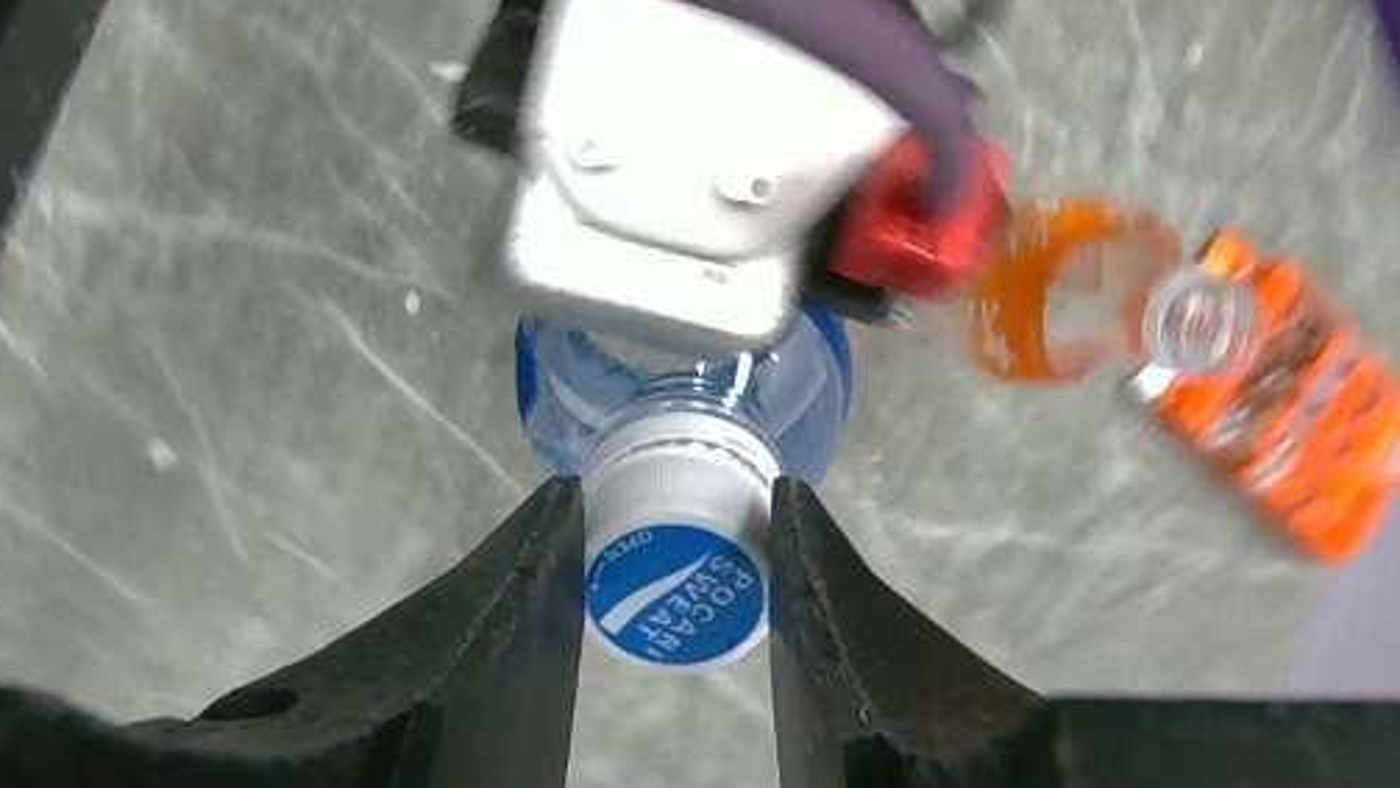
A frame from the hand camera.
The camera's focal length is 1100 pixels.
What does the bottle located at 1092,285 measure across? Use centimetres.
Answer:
7.7 cm
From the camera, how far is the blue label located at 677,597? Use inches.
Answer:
5.5 in
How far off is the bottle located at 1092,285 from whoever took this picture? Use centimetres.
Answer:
31.1 cm
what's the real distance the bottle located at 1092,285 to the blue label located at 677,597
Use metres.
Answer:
0.212 m
